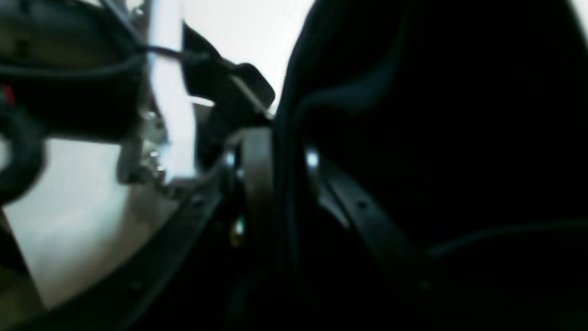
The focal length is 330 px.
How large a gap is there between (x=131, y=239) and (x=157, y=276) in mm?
154

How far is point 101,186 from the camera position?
21.2 centimetres

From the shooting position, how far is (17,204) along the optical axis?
8.33 inches

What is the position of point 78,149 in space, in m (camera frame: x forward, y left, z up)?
(0.227, 0.152, 0.011)

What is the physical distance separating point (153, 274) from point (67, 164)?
20.9cm

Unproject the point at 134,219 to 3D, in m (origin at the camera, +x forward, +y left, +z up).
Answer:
(0.199, 0.098, -0.033)

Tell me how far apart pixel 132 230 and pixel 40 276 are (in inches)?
2.38

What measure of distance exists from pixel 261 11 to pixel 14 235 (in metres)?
0.239

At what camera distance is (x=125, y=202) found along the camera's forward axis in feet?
0.672

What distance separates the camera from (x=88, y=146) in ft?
0.747

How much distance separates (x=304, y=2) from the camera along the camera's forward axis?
0.900ft

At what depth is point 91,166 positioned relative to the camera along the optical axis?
0.220 meters

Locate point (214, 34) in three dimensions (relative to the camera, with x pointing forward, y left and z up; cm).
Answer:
(26.6, 6.4, 10.5)

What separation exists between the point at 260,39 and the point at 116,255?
184mm

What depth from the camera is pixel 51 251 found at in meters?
0.195

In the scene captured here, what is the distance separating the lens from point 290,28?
262mm

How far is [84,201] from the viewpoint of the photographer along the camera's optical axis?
0.683ft
